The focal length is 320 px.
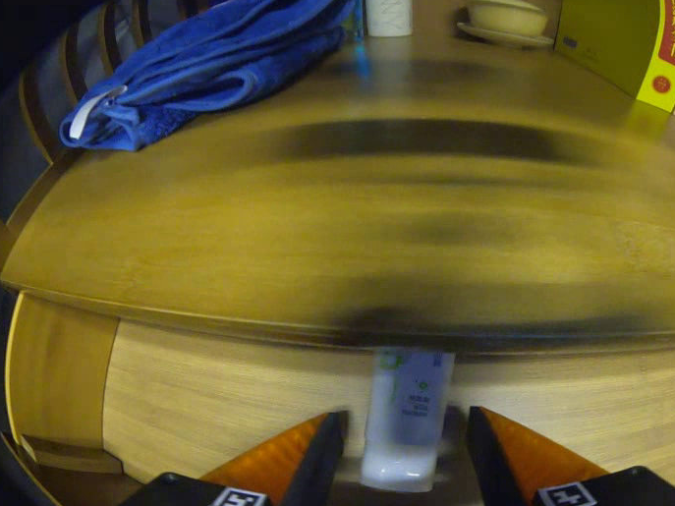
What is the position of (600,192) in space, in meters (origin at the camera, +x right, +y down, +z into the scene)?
(0.076, -0.025, 0.071)

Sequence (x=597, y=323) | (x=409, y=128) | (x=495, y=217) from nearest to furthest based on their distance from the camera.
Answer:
(x=597, y=323)
(x=495, y=217)
(x=409, y=128)

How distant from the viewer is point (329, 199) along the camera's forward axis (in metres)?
0.09

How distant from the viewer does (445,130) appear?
0.10 metres

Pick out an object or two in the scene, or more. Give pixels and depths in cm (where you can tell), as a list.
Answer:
- lidded cream bowl (506, 16)
- drawer (208, 404): 15.0 cm
- white tube (406, 413)
- folded blue towel (208, 58)
- countertop (160, 250): 8.9 cm

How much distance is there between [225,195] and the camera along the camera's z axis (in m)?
0.10

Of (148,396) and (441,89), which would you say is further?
(148,396)

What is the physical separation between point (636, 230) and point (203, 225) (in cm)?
12.4

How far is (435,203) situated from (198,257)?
0.06 meters

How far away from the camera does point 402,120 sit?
107mm

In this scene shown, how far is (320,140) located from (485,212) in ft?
0.21

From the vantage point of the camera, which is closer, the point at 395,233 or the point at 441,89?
the point at 395,233

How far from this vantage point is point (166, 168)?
0.12 meters

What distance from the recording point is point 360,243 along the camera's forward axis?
0.07 metres

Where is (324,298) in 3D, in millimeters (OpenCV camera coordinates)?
(-3, 11, 67)

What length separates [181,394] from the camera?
157mm

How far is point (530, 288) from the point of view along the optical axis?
0.06 meters

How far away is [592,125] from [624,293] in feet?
0.33
